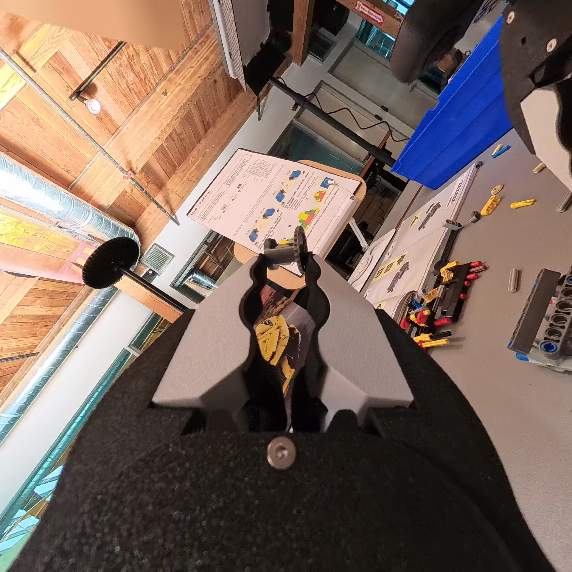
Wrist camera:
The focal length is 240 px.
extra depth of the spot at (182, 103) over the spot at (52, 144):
62cm
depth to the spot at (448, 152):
43cm
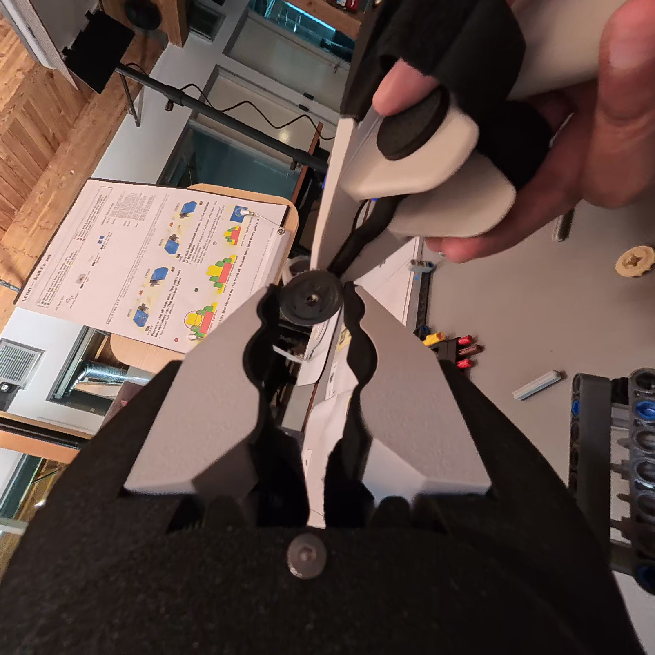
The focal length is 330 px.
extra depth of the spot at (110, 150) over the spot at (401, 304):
349cm
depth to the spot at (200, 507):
6cm
